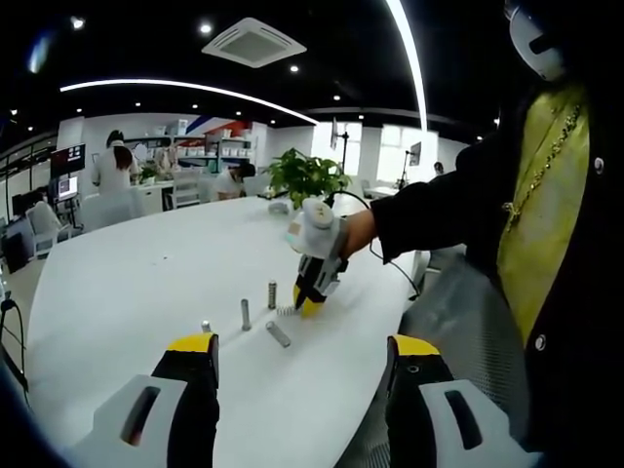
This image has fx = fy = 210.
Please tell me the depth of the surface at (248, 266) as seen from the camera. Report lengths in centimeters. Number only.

51.5

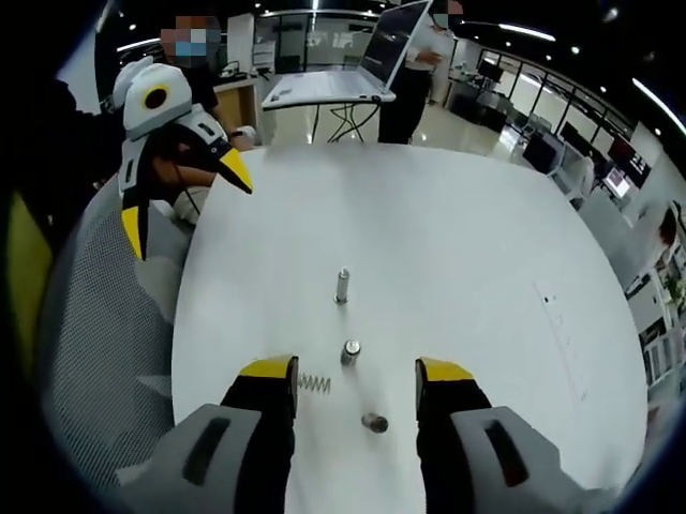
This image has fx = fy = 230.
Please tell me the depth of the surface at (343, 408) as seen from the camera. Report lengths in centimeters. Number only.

19.8

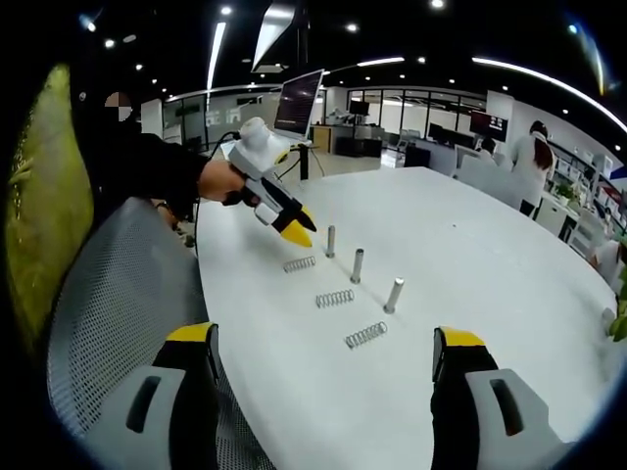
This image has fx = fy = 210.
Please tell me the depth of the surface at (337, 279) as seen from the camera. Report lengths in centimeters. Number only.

32.1

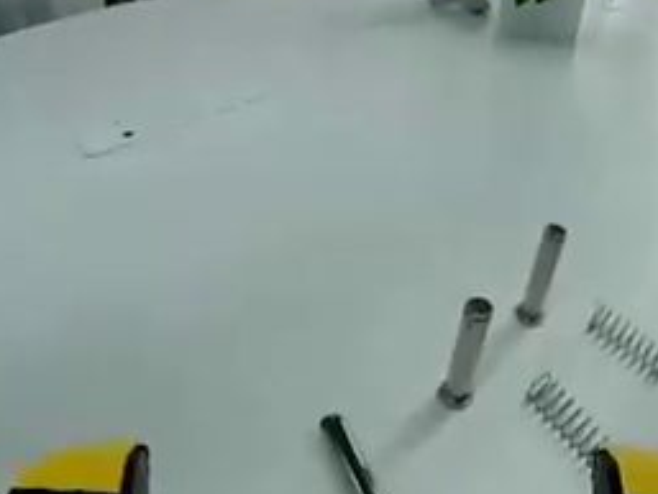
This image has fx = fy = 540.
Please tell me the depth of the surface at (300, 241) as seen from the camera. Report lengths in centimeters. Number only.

34.0

